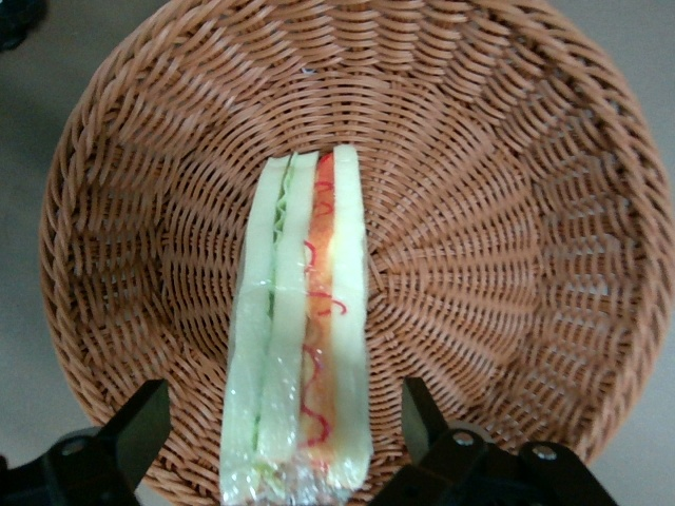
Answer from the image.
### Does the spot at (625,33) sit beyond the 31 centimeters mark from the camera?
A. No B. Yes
A. No

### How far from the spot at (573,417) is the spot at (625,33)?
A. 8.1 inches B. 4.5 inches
A. 8.1 inches

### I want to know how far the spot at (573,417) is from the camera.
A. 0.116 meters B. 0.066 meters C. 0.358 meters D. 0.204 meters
D. 0.204 meters

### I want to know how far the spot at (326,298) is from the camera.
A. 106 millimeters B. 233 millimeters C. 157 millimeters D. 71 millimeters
C. 157 millimeters

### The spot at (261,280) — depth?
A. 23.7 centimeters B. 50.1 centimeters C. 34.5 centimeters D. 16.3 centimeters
D. 16.3 centimeters

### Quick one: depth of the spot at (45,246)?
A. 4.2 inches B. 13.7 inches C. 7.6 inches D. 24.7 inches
C. 7.6 inches

